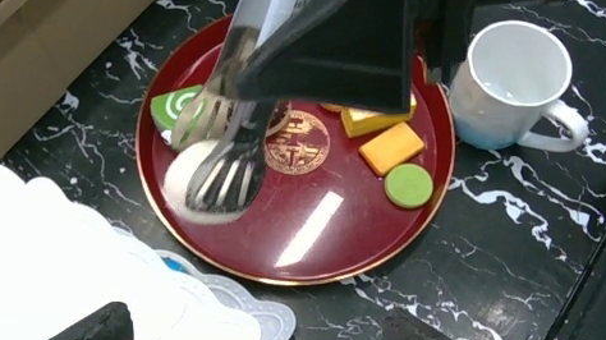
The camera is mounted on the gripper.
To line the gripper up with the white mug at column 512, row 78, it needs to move 225 mm to the right.
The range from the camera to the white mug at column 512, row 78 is 493 mm.
